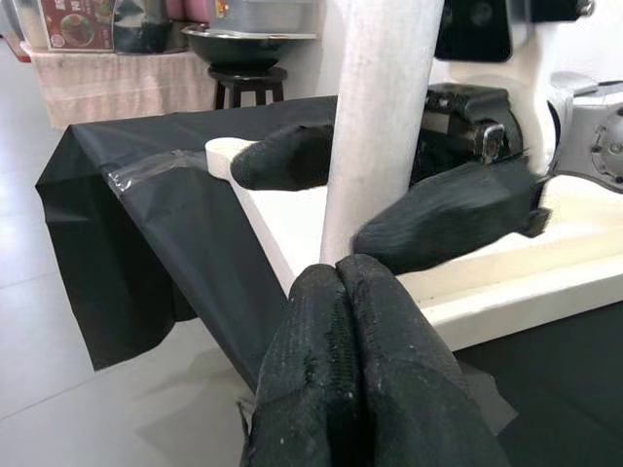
**I need to know which is nearer the camera, the surface at [93, 359] or the surface at [186, 229].**
the surface at [186, 229]

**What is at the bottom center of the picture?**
black gripper fingers

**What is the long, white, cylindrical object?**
a white tube or pole

**distance from camera to the surface at [245, 176]? I need it in inches.**
6.3 in

**How much farther off is the surface at [287, 133] than the leg near [375, 116]? I need it in inches.**
1.3 in

**What's the camera depth reading for the surface at [101, 314]? I need it in inches.**
27.2 in

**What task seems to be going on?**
Robot grippers seem to be handling a white tube above a white frame or tray.

